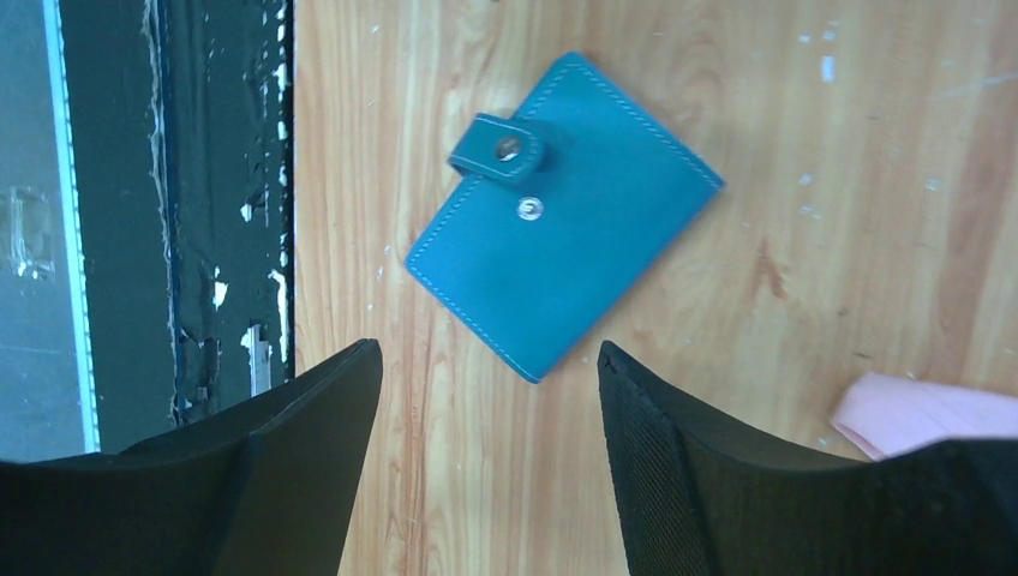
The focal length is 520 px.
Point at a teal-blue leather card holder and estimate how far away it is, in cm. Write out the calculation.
Location: (585, 186)
Endpoints: (451, 311), (639, 108)
Span in the image = √((639 - 451)² + (311 - 108)²) = 277 px
Real span ≈ 10.3 cm
Depth = focal length × real span / span in the image = 520 × 10.3 / 277 = 19.3 cm
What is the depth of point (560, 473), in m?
0.228
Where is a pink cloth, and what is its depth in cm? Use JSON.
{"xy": [899, 414], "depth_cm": 18.0}
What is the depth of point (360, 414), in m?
0.130
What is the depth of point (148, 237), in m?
0.253
